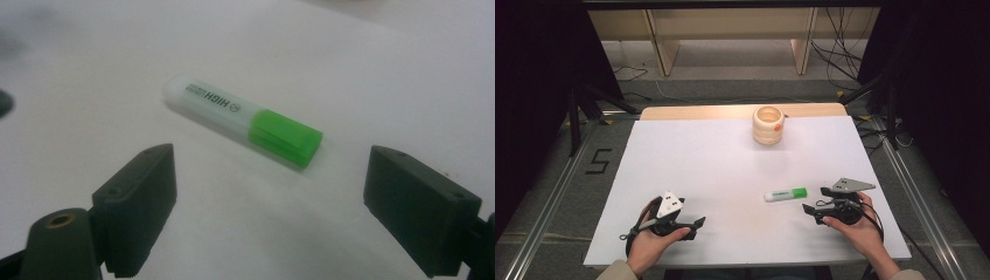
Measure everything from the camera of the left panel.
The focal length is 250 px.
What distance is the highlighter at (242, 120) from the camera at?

6.6in

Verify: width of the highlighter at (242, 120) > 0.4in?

Yes

